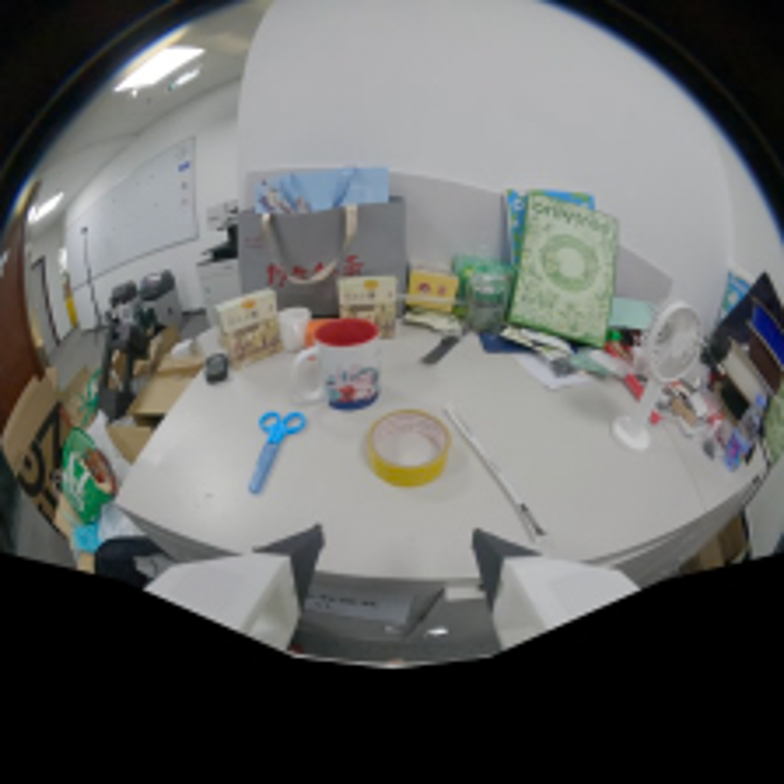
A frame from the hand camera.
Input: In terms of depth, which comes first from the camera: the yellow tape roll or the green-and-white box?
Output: the yellow tape roll
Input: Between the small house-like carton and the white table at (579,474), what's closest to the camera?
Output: the white table
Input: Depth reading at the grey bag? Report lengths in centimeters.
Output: 49.0 centimeters
